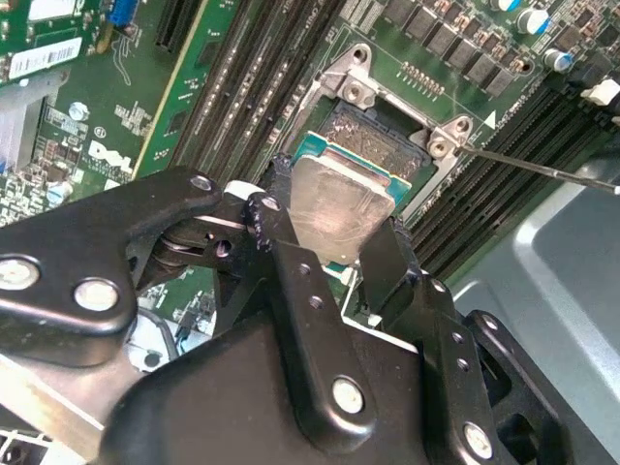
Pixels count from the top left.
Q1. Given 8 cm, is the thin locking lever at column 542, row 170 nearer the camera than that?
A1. no

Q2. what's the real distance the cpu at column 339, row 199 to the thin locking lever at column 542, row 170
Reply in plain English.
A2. It comes to 7.0 cm.

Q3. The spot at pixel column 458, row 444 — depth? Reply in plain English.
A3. That's 6.3 cm.

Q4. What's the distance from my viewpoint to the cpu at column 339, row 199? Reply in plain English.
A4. That's 14.3 cm.

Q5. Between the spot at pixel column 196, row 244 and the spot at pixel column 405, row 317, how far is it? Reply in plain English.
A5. approx 6.1 cm

